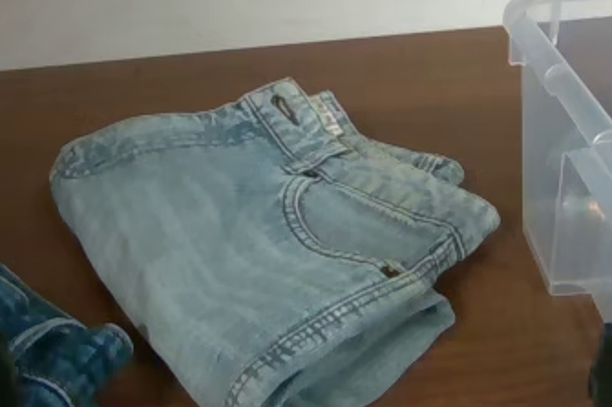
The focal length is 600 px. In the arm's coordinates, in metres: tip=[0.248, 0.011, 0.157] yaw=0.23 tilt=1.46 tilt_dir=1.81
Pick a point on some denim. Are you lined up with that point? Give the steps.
Denim: pixel (273, 229)
Where the gripper would land if lowered straight down: below the image
Error right in the image ≈ -0.033 m
Error up in the image ≈ 0.195 m
Image right, in the arm's axes = (cos(yaw), sin(yaw)) = (cos(0.23), sin(0.23)) = (0.974, 0.228)
Image up, in the arm's axes = (-sin(yaw), cos(yaw)) = (-0.228, 0.974)
Move = error right · image right + error up · image up = -0.033 · (0.974, 0.228) + 0.195 · (-0.228, 0.974) = (-0.077, 0.182) m
Target = tip + move = (0.248, 0.011) + (-0.077, 0.182) = (0.171, 0.193) m
Length of the move = √((-0.077)² + 0.182²) = 0.198 m
Lined up (within 0.02 m)? 0.198 ≥ 0.02, so no
